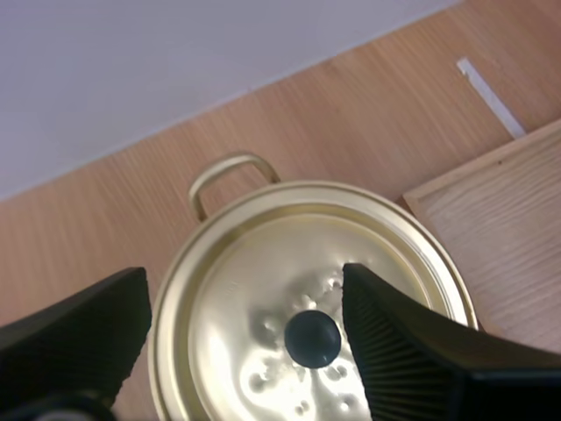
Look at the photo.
- What's the minimum gripper opening that fits around the knob in cm? Digits only.
= 2.6
- What's farther from the viewpoint: the pot handle or the knob?
= pot handle
- Depth estimate for the lid, please. (in cm) Digits only.
= 18.9
